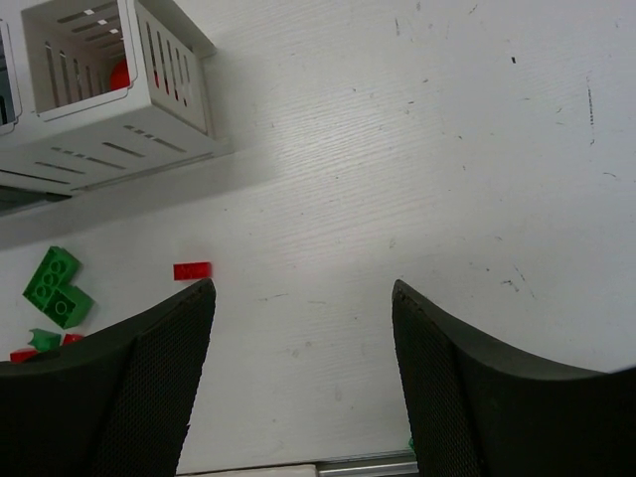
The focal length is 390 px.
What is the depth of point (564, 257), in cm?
31.7
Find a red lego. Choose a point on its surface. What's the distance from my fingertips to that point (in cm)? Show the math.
Where the fingertips would meet: pixel (301, 287), depth ≈ 14.9 cm
Red lego: pixel (184, 270), depth ≈ 36.9 cm
Ahead = object depth - fingertip depth = 36.9 - 14.9 = 22.0 cm
Right of the fingertips ≈ -12.1 cm
Down from the fingertips ≈ 0.8 cm
Straight-line distance = √(ahead² + right² + down²) = √(22.0² + (-12.1)² + 0.8²) = 25.1 cm
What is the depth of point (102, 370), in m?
0.07
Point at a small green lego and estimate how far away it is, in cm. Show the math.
Pixel: (45, 340)
Edges: (32, 339), (60, 342)
Apparent size = √((60 - 32)² + (342 - 339)²) = 28 px
Actual size ≈ 2.8 cm
Depth = focal length · actual size / apparent size = 390 · 2.8 / 28 = 39.0 cm
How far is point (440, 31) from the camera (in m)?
0.34
